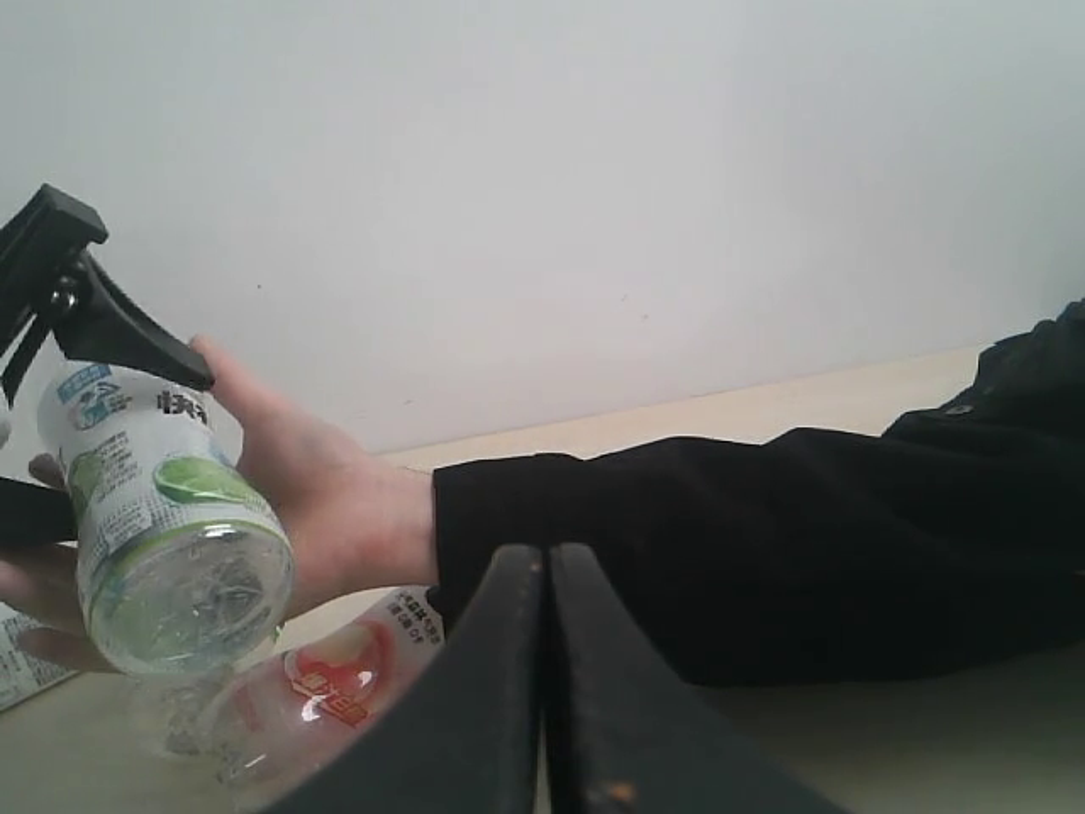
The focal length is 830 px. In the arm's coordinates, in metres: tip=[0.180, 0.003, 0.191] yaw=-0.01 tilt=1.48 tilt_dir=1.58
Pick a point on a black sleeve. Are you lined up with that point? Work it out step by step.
Black sleeve: at (763, 543)
Spot straight below the gripper: below the picture
Offset right in the picture ≈ 0.061 m
Offset up in the picture ≈ 0.161 m
Picture right, in the arm's axes = (cos(yaw), sin(yaw)) = (cos(-0.01), sin(-0.01)) = (1.000, -0.010)
Picture up, in the arm's axes = (-sin(yaw), cos(yaw)) = (0.010, 1.000)
Move = offset right × picture right + offset up × picture up = 0.061 × (1.000, -0.010) + 0.161 × (0.010, 1.000) = (0.063, 0.160) m
Goal = tip + move = (0.180, 0.003) + (0.063, 0.160) = (0.243, 0.163) m
Length of the move = √(0.063² + 0.160²) = 0.172 m
Lined up (within 0.02 m)? 0.172 ≥ 0.02, so no
